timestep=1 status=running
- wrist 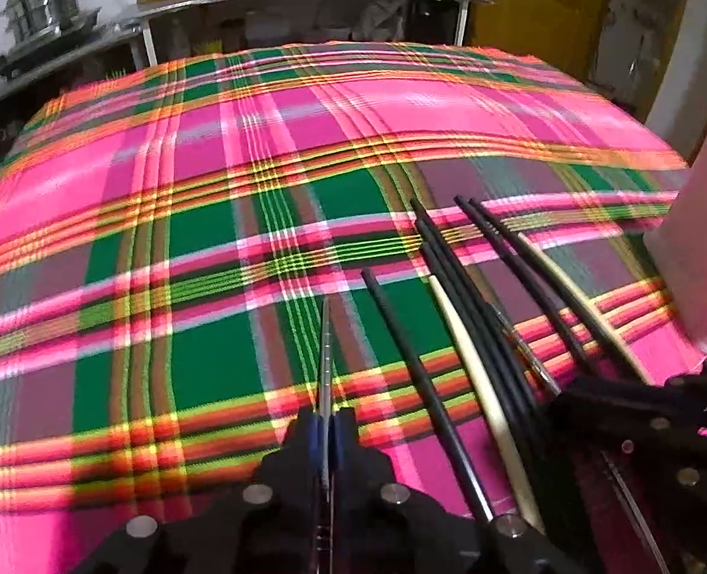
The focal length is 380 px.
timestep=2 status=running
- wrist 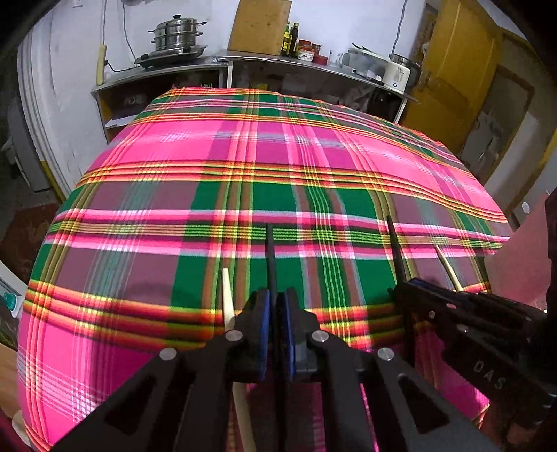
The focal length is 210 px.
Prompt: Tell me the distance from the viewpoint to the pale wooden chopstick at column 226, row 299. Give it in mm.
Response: 120

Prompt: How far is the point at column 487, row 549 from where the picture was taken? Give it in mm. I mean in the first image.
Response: 60

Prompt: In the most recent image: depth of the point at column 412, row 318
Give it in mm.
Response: 127

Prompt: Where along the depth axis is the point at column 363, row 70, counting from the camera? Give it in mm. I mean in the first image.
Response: 326

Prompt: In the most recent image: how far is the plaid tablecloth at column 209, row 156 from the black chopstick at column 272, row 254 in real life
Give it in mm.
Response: 127

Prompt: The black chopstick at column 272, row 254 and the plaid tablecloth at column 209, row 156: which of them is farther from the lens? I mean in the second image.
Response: plaid tablecloth

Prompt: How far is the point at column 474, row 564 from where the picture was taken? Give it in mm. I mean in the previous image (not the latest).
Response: 59

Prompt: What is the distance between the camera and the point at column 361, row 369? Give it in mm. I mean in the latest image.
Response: 63

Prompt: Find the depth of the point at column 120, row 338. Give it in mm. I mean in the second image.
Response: 93

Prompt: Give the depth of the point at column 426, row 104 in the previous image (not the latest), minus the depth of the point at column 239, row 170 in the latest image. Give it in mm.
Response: 78

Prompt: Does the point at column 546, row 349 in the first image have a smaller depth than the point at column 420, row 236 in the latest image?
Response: yes

